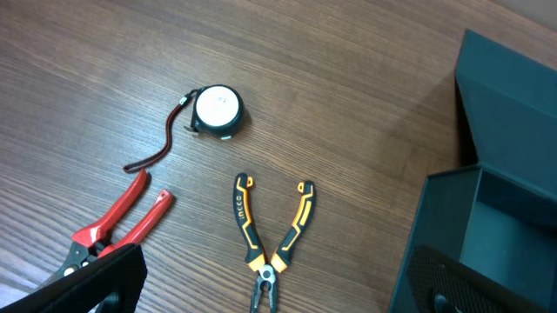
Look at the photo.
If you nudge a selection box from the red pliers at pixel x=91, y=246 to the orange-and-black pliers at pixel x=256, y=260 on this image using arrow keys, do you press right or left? right
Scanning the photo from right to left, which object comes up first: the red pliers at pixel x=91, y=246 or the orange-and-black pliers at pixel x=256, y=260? the orange-and-black pliers
